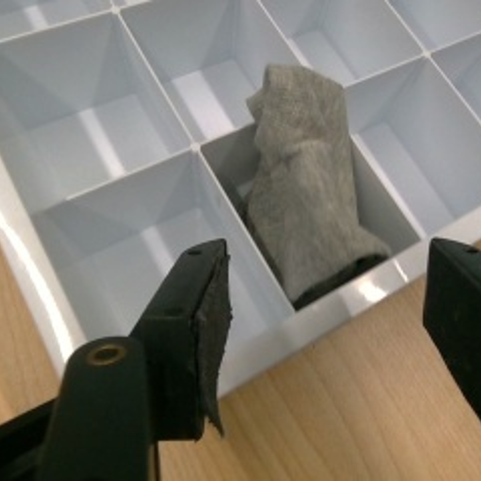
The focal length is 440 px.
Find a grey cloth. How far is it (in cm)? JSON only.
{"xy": [319, 249], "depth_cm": 15.0}
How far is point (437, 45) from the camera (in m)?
0.272
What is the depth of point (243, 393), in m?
0.191
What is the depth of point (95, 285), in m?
0.186
